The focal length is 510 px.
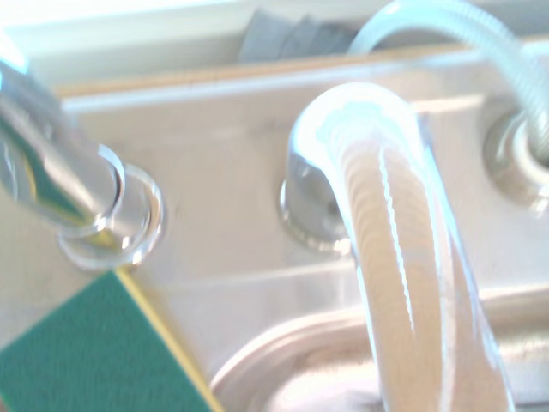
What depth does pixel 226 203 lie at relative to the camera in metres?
0.26

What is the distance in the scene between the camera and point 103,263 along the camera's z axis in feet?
0.81

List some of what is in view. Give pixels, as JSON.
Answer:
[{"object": "spout", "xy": [385, 241]}]

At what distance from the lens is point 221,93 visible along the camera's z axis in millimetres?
273

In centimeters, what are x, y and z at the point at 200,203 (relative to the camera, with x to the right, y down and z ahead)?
(-4.2, -0.3, 26.2)

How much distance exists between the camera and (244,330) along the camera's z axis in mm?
251

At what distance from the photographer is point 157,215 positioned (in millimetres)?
256

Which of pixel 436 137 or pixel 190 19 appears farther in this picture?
pixel 190 19

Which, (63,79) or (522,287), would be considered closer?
(522,287)

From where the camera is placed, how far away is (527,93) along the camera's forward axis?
0.772ft

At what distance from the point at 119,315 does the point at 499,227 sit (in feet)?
0.62

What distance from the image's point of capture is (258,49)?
1.322 ft

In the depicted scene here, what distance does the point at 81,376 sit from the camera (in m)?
0.22

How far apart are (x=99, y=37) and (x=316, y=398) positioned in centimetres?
31.8

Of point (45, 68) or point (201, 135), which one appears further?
point (45, 68)

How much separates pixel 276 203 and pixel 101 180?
0.09m

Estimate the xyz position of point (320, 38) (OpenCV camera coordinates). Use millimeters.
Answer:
(30, -134, 406)

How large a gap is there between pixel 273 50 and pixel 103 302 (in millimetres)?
251
